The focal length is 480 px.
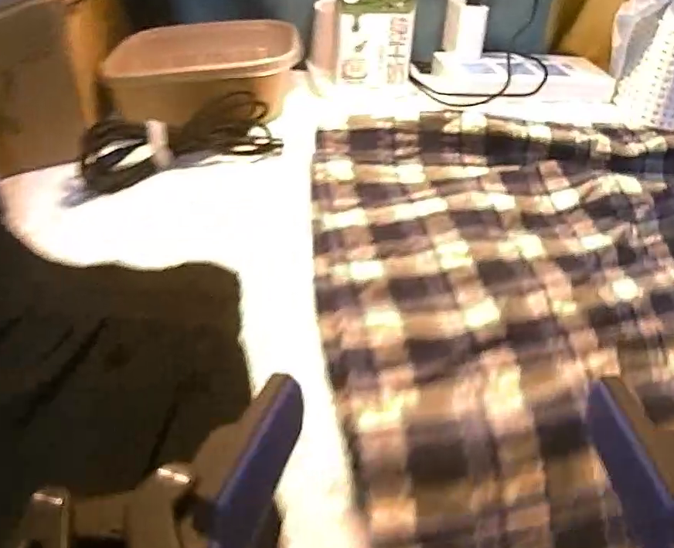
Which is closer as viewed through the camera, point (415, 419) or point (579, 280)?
point (415, 419)

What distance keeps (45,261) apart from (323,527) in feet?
0.655

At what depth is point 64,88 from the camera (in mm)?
292

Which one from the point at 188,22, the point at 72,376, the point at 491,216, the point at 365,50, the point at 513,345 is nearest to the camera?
the point at 72,376

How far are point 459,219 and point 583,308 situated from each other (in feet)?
0.301

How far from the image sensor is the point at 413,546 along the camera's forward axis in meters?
0.152

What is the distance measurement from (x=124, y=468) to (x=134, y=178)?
0.216m

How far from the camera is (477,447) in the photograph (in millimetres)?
164

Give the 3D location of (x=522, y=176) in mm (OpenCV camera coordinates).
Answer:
(125, -67, 301)

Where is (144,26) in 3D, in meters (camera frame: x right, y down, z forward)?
(-0.222, -0.258, 0.434)

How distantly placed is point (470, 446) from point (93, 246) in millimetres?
245

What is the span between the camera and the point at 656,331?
20.1 centimetres

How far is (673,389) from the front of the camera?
0.544ft

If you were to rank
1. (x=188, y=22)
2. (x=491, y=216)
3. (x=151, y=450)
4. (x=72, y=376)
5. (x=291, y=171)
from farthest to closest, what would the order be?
(x=188, y=22) → (x=291, y=171) → (x=491, y=216) → (x=72, y=376) → (x=151, y=450)

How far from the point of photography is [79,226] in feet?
0.935

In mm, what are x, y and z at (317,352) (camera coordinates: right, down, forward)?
(-10, 37, 225)

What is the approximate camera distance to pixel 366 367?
214 mm

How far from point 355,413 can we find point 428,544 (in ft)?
0.191

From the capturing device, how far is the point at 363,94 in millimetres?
398

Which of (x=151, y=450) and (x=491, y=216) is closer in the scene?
(x=151, y=450)

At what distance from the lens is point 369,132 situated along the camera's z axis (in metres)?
0.315

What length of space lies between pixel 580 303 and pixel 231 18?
1.358 ft

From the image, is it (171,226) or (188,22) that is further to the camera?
(188,22)
